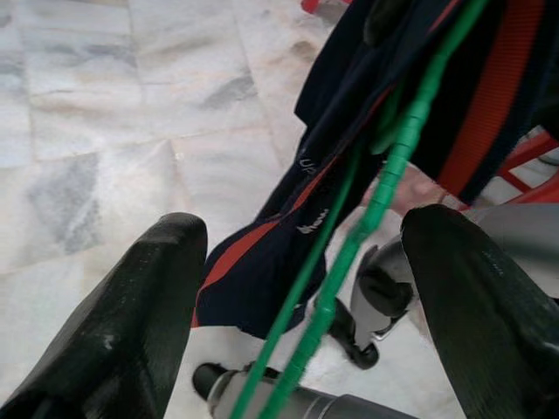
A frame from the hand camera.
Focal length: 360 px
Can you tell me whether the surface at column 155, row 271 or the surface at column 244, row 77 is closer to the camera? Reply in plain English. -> The surface at column 155, row 271 is closer.
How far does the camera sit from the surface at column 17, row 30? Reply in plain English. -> Estimated at 92.3cm.
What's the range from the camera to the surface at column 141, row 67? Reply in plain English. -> Roughly 95.7cm.
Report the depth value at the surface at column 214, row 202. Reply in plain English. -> Approximately 84.9cm.
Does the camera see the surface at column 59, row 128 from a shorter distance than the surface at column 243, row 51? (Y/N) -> Y
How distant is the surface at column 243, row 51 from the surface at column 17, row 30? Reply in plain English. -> Just about 59.5cm.
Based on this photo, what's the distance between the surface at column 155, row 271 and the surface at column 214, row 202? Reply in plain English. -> Roughly 79.6cm in a straight line.
